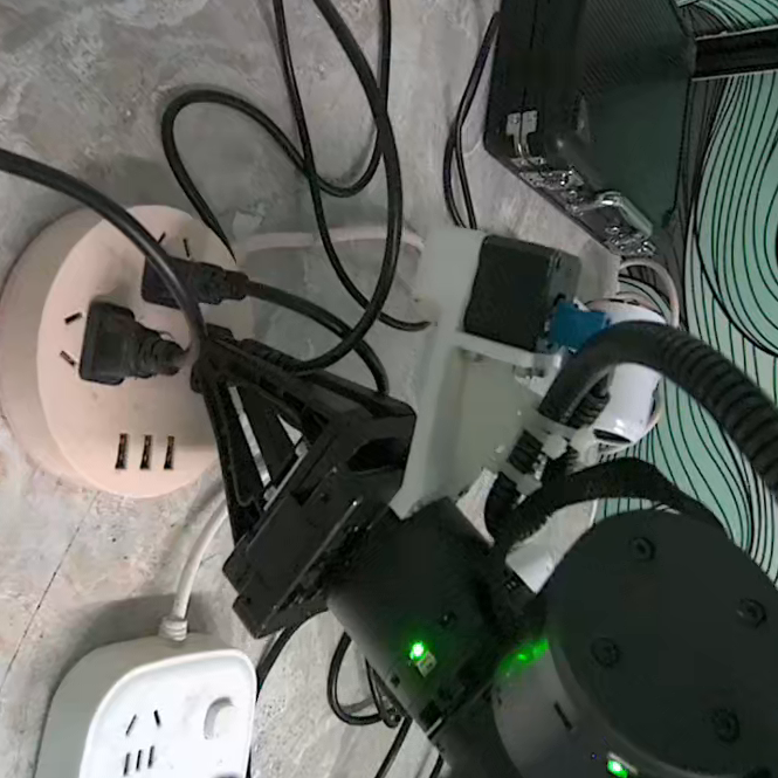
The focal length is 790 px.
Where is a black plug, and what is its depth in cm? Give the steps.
Position in the image: (128, 352)
Endpoints: (82, 338), (182, 356)
Apparent size = √((182 - 82)² + (356 - 338)²) = 102 px
Actual size ≈ 4.0 cm
Distance = focal length × actual size / apparent size = 790 × 4.0 / 102 = 31.0 cm
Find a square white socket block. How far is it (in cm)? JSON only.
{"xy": [151, 713], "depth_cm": 32.1}
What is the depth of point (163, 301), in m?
0.308
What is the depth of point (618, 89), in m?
0.605
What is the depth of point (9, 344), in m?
0.286
